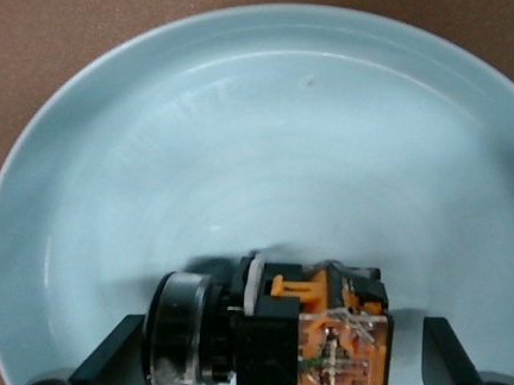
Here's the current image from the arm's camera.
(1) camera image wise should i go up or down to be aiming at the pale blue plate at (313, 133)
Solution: up
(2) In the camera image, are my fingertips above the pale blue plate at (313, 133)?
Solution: no
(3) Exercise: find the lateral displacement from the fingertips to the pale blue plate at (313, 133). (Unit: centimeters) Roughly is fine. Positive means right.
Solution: 1
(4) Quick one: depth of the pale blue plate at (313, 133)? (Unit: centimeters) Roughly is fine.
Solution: 13
